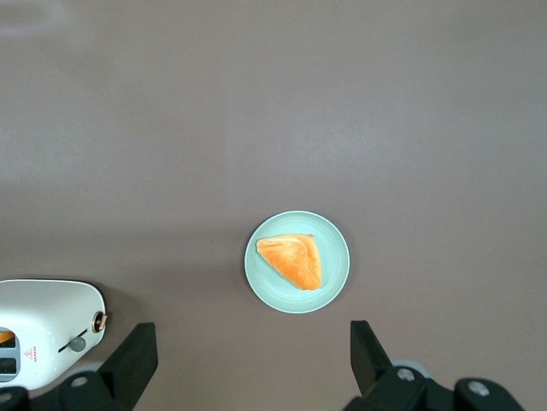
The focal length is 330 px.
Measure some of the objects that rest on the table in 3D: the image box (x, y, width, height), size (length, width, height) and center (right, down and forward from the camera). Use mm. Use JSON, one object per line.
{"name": "light green plate", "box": [244, 211, 106, 102], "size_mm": [198, 195, 18], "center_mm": [46, 110, 641]}

